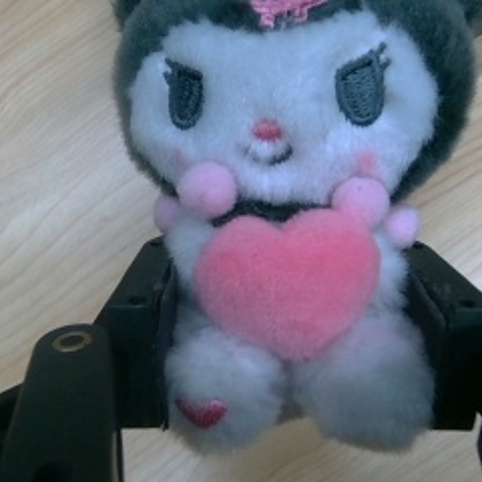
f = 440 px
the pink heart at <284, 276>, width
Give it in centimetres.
approximately 2.5 centimetres
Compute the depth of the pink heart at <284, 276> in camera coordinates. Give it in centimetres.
approximately 6.1 centimetres
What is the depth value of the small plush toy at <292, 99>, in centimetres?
approximately 6.3 centimetres
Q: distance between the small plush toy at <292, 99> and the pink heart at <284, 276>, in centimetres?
approximately 2.6 centimetres
